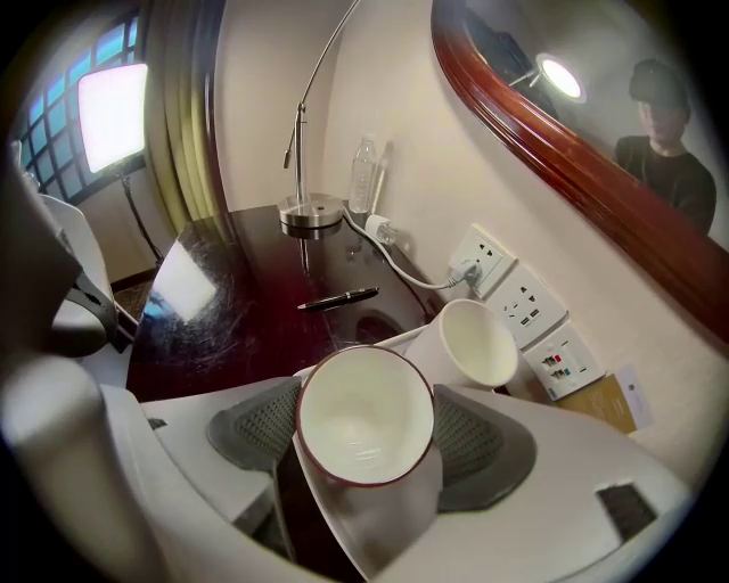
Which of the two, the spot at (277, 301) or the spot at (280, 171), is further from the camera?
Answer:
The spot at (280, 171)
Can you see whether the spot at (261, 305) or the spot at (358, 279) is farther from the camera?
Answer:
The spot at (358, 279)
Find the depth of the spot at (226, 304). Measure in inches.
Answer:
8.8 in
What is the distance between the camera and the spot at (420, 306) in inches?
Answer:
11.5 in
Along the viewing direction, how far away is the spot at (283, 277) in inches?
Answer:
11.1 in
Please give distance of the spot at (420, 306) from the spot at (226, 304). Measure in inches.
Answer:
12.7 in
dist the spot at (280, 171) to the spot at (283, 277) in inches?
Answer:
34.6 in
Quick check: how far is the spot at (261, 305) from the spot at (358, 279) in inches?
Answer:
6.6 in
